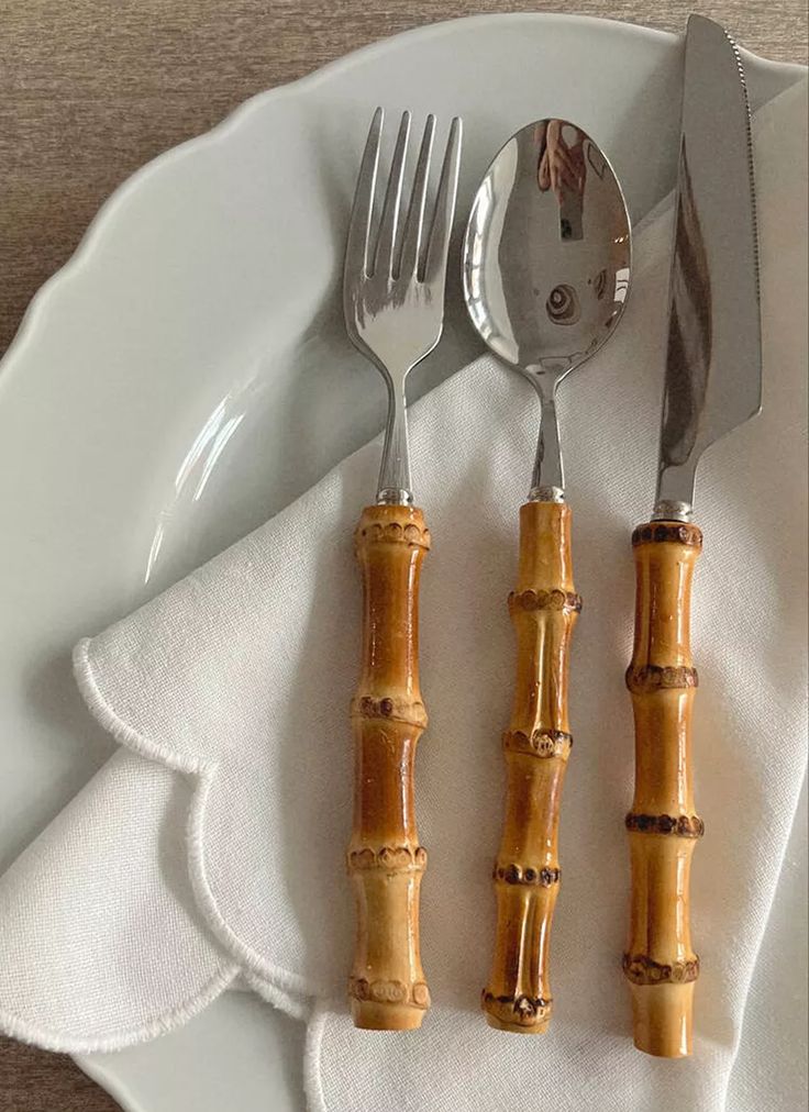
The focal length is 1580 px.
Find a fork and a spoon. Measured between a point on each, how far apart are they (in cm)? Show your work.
Fork: pixel (389, 575), depth ≈ 34.9 cm
Spoon: pixel (543, 340), depth ≈ 37.0 cm
Offset across the image ≈ 6.5 cm
Depth offset = 37.0 − 34.9 = 2.1 cm
Distance = √(offset across the image² + depth offset²) = √(6.5² + 2.1²) = 6.8 cm
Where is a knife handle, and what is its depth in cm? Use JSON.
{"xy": [663, 789], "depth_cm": 34.0}
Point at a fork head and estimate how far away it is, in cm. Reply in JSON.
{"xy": [398, 253], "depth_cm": 37.4}
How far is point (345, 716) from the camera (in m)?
0.36
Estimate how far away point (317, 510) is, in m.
0.36
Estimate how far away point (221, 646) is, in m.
0.35
